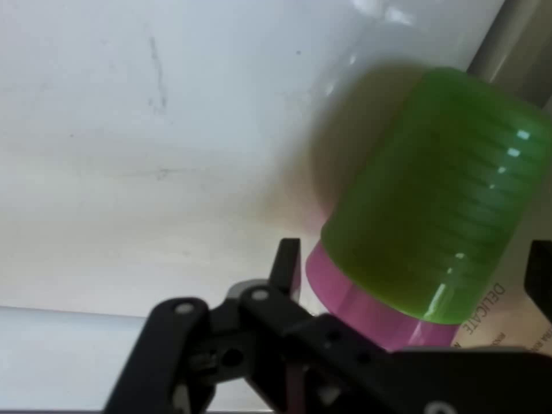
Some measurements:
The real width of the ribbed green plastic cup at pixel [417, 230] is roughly 6.1 cm.
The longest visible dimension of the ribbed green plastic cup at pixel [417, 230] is 8.6 cm.
